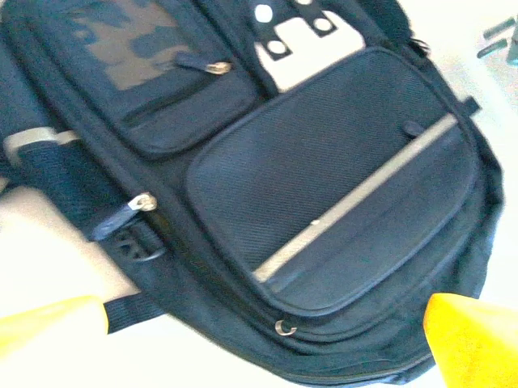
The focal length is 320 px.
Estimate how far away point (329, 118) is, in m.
0.262
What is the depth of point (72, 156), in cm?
22.0
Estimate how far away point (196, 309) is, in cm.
21.3
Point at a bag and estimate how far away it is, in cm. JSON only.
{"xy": [295, 221], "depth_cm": 23.0}
